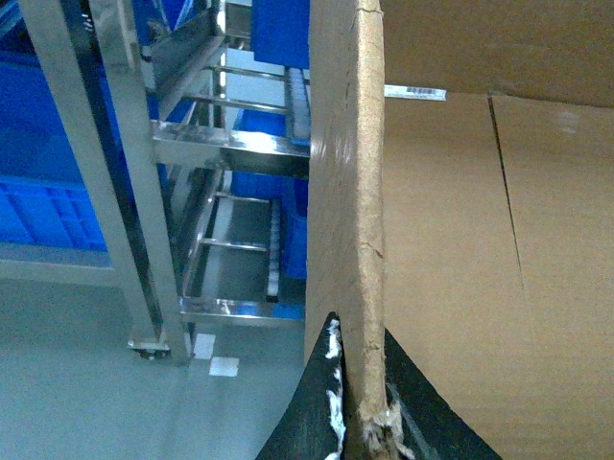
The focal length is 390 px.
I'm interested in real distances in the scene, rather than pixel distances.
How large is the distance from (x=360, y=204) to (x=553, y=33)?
277 millimetres

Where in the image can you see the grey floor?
[67, 364]

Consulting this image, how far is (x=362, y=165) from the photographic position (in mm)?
79

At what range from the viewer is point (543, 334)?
264mm

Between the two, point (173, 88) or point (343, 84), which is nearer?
point (343, 84)

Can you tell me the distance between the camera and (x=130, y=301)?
719 millimetres

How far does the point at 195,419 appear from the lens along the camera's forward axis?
0.849 metres

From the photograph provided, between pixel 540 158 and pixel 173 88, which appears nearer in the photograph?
pixel 540 158

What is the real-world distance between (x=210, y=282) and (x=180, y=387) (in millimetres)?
298

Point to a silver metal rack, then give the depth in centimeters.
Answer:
[145,172], 48.3 centimeters

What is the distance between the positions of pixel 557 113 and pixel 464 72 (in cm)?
9.4

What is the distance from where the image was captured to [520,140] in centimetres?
31.3

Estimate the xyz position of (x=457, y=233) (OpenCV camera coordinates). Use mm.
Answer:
(102, -4, 282)

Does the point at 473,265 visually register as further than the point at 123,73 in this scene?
No

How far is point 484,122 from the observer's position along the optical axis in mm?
315

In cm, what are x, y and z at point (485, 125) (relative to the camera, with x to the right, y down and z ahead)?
(13.8, -9.3, 31.4)

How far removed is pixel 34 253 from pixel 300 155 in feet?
1.604

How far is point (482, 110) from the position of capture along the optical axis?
1.046ft

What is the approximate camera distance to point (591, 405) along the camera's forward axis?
25.3cm
